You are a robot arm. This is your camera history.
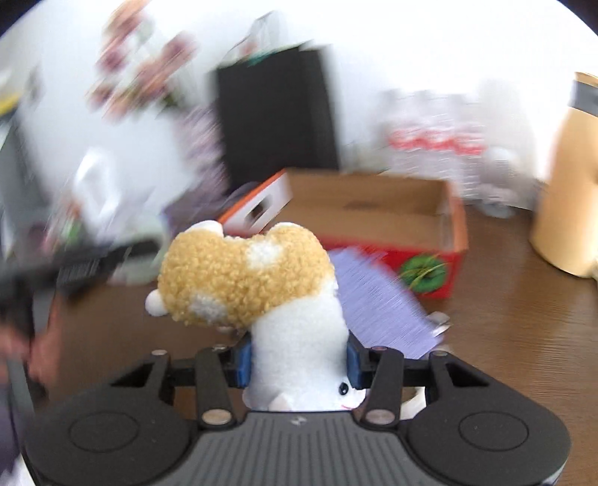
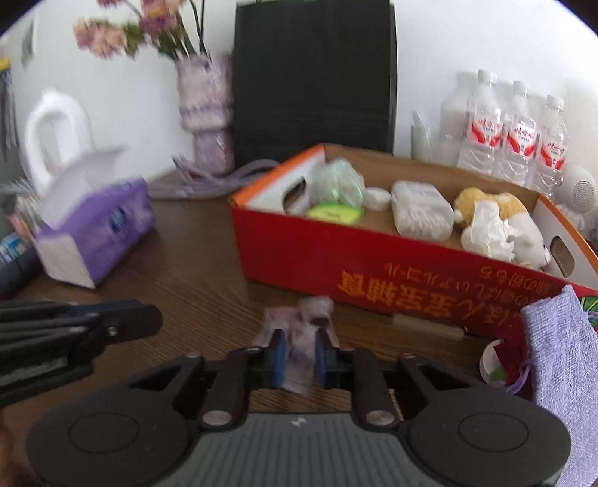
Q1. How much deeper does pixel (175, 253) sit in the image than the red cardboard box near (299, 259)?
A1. 7.7 cm

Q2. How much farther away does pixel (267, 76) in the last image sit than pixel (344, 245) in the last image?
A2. 16.5 cm

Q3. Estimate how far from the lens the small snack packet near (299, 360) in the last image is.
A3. 16.5 cm

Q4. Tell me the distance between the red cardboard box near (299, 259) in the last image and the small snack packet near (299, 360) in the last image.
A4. 7.3 cm

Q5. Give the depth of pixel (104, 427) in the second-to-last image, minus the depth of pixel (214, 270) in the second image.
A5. -21.0 cm

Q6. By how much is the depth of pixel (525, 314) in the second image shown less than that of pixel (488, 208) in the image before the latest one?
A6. 35.9 cm

